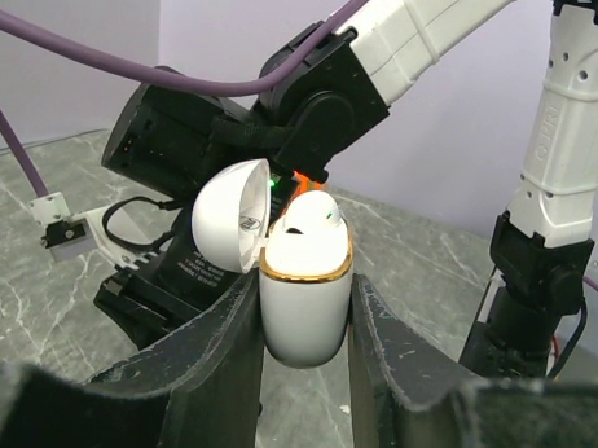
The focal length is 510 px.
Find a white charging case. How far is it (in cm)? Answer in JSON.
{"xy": [304, 269], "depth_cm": 11.5}
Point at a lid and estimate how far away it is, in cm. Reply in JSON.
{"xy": [231, 212], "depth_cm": 12.9}
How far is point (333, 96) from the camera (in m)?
0.296
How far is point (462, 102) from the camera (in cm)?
75.8
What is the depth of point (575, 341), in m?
0.530
